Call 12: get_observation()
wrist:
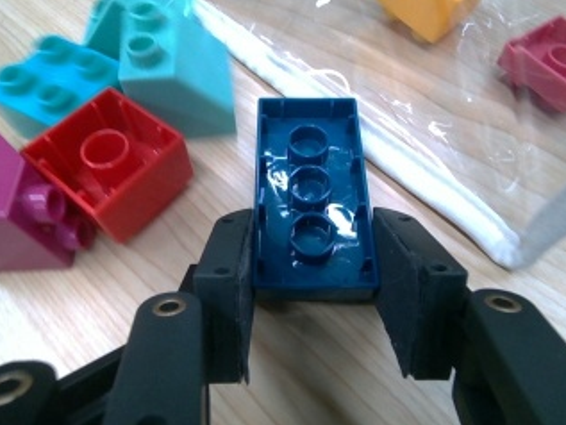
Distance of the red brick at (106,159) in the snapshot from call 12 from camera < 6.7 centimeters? No.
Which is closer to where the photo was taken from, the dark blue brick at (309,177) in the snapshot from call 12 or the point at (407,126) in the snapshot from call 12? The dark blue brick at (309,177) in the snapshot from call 12 is closer.
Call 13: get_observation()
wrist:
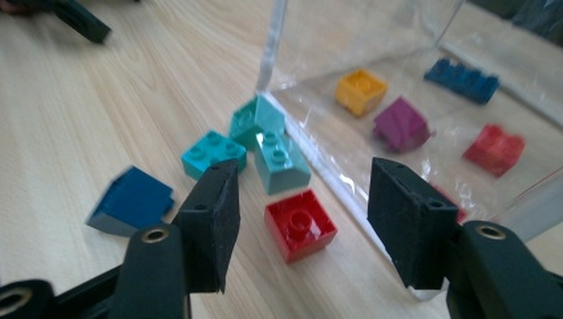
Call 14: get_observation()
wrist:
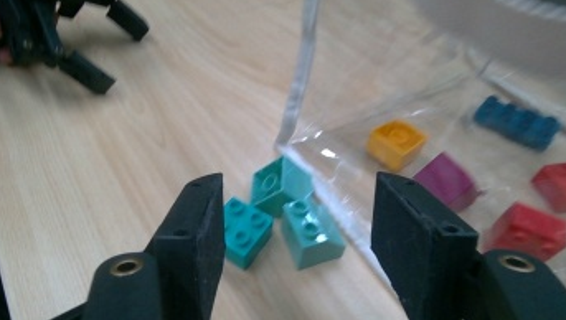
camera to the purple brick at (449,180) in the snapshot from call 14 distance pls 24.8 centimeters or so.
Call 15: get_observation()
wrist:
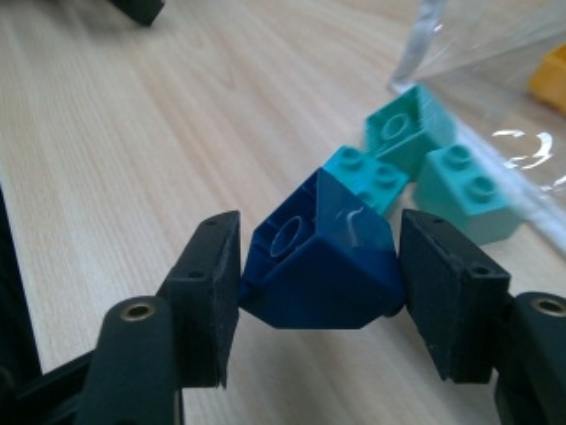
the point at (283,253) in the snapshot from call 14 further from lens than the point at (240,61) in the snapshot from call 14 No.
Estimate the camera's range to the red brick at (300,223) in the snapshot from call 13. The camera is 17.5 centimeters from the red brick at (300,223) in the snapshot from call 13.
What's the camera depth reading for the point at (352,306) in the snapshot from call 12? 10.3 centimeters from the camera.
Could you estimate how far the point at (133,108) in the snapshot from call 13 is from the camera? Maybe 23.7 centimeters.
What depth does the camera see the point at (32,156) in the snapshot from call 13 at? 20.0 centimeters from the camera.
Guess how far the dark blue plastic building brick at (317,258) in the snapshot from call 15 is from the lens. Roughly 8.5 centimeters.
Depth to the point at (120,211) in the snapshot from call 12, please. About 10.2 centimeters from the camera.
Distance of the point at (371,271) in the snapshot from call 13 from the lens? The depth is 17.5 centimeters.
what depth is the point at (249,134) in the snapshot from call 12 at 13.7 centimeters.
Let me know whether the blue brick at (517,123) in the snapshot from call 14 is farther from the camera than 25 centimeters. Yes.
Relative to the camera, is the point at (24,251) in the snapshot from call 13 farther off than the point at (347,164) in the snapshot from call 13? No.
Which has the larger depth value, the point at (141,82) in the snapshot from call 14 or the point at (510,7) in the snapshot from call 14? It's the point at (141,82) in the snapshot from call 14.
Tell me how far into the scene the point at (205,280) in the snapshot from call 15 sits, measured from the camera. Close to 7.0 centimeters.
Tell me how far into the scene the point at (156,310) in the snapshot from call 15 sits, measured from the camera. I'd estimate 6.6 centimeters.
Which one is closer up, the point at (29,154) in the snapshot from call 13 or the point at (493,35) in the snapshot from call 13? The nearer one is the point at (29,154) in the snapshot from call 13.
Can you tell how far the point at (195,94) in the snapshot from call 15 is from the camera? Looks like 21.7 centimeters.
